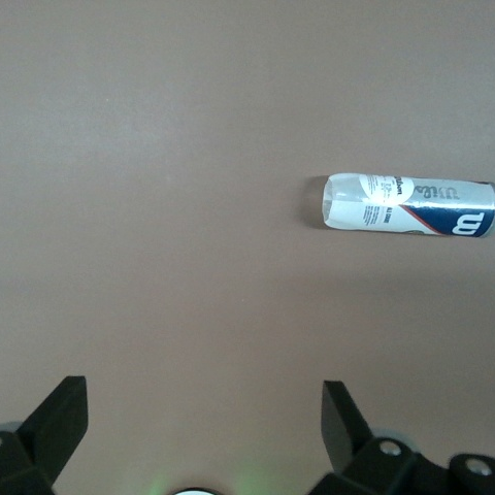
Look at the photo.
Question: Looking at the image, is the can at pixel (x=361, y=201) situated on the gripper's left or right?
Answer: Horizontally, the can is offset from the gripper to the right.

Question: Up or down, and how much, to bring the fingers in line with the can in the wrist camera picture in m? Round it.
Answer: Looking through the wrist camera, the vertical separation between the gripper's forward line and the can is 0.10 m up.

Question: what depth is the can at
[m] Round it.
Answer: In this image, the depth of the can is roughly 0.51 m.

